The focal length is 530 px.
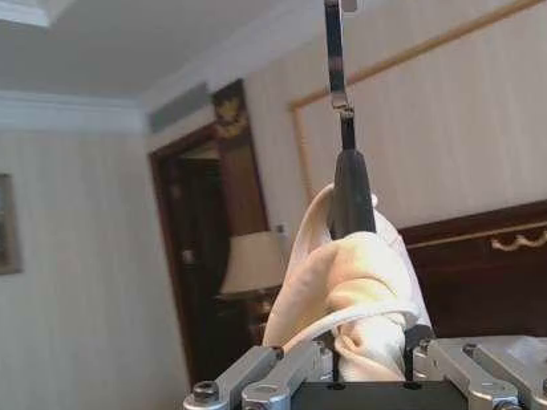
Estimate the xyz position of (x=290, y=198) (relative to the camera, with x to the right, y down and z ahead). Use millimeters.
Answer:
(99, -36, 2975)

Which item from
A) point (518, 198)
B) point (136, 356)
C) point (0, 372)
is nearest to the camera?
point (518, 198)

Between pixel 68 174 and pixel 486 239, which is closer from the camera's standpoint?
pixel 486 239

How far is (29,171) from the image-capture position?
3.464 m

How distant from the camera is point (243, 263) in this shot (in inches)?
109.03

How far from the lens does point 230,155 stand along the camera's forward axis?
3287 mm

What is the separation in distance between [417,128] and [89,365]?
2.541 meters

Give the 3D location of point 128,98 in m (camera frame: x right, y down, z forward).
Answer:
(-1.039, -0.767, 3.951)

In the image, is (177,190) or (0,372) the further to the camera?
(177,190)

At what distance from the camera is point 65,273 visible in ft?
11.420

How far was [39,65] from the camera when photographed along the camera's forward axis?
314.3 centimetres

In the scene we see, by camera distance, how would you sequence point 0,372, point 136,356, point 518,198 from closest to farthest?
1. point 518,198
2. point 0,372
3. point 136,356

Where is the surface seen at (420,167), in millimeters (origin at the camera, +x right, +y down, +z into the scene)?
(678, -172, 2364)

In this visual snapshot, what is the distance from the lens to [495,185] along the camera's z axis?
211.2cm

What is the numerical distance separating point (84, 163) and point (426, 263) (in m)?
2.464

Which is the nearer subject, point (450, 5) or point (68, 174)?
point (450, 5)

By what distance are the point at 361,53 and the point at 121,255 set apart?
2186mm

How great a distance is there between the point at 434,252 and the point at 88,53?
2214 millimetres

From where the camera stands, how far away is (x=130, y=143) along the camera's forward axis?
13.011 feet

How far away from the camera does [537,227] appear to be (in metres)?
1.952

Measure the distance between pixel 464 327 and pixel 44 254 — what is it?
8.410ft

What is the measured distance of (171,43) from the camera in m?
3.136

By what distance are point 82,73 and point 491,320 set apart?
9.043 ft
